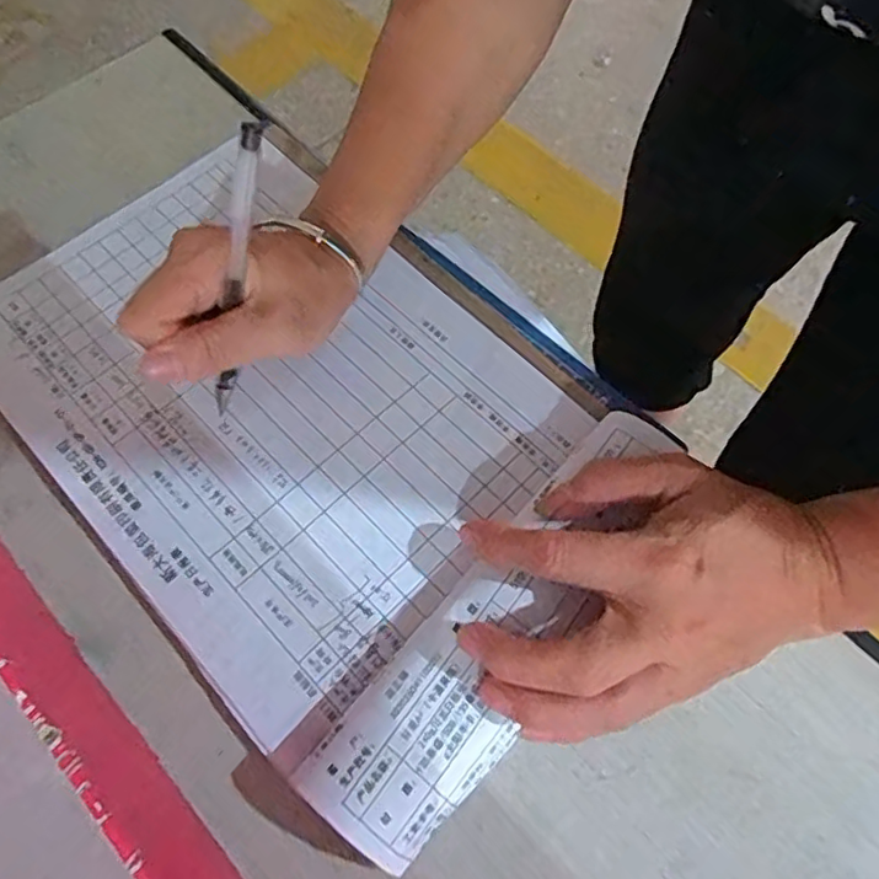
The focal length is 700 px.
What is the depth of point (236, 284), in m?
0.298
